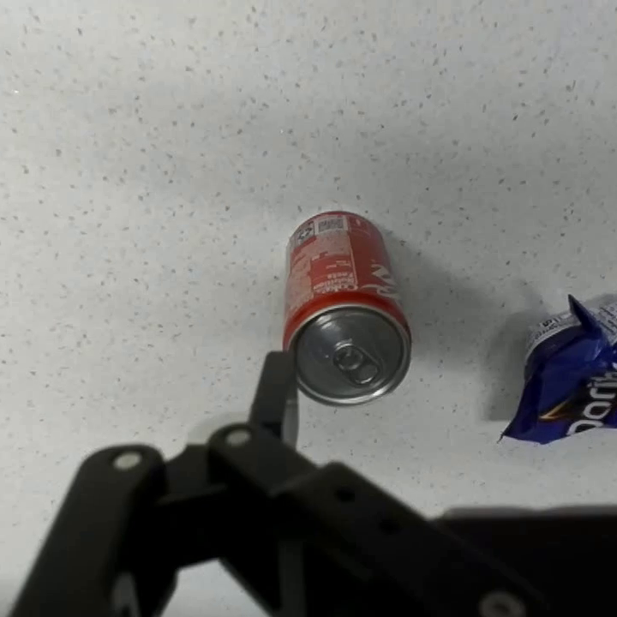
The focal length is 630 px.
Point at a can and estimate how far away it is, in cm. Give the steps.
Pixel: (346, 328)
Endpoints: (286, 324), (397, 292)
Size in the image = sqrt((397 - 286)^2 + (324 - 292)^2) = 116 px
Real size: about 5.1 cm
Distance = focal length * real size / size in the image = 630 * 5.1 / 116 = 27.7 cm
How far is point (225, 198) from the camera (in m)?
0.337
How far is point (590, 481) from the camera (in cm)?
46.2
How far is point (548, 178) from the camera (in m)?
0.344
